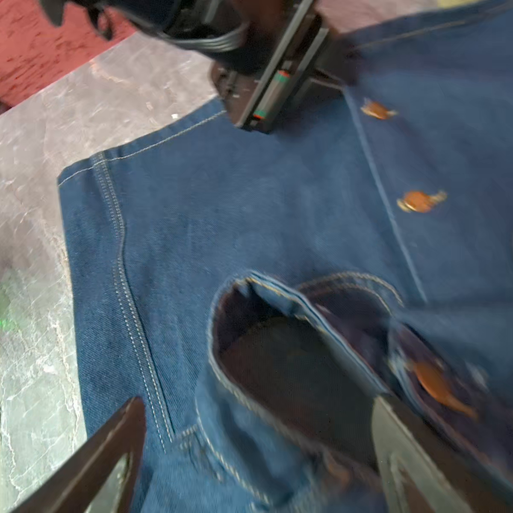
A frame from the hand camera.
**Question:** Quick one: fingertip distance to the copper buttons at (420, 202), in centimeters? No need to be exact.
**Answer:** 16 centimeters

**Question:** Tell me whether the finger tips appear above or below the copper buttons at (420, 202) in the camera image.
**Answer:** below

